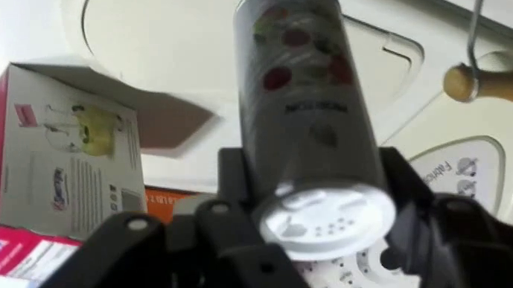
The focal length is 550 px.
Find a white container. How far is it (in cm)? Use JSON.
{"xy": [301, 80], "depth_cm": 16.1}
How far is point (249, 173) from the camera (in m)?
0.154
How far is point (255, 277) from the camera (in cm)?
9.4
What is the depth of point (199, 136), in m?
0.552
